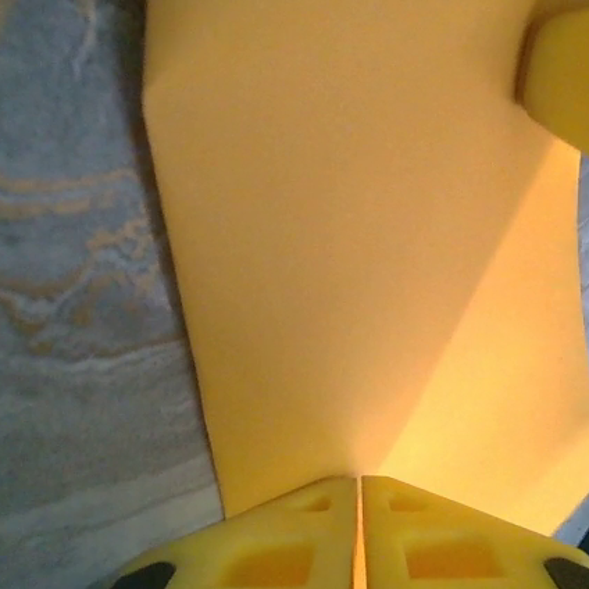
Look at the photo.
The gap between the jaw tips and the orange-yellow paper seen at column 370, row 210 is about 5 centimeters.
